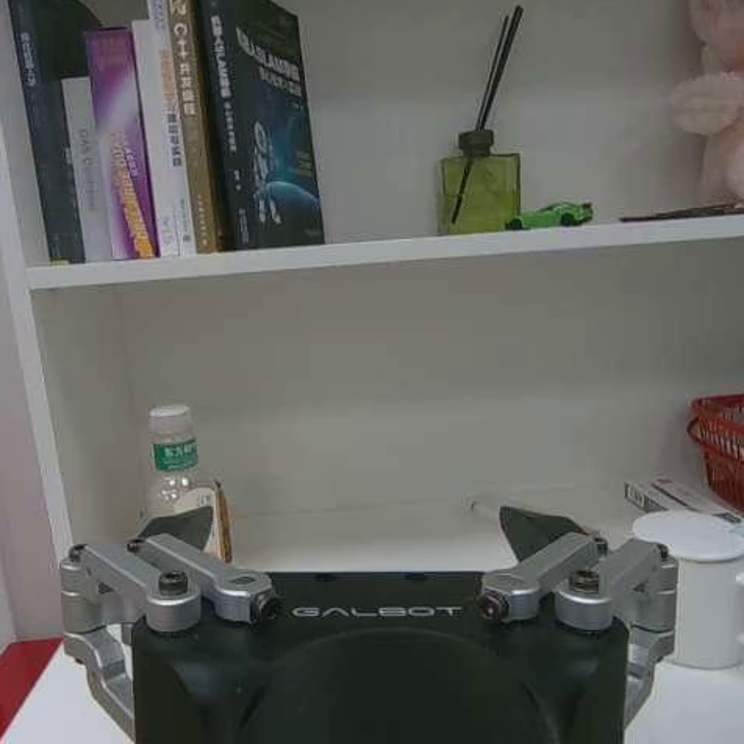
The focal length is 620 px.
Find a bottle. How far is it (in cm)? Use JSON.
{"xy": [482, 177], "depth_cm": 70.2}
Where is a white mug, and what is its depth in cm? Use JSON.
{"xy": [718, 586], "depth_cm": 45.8}
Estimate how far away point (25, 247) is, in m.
0.518
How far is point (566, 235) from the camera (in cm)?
52.3
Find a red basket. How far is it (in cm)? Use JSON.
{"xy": [741, 432], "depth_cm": 67.7}
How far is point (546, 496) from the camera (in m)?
0.806
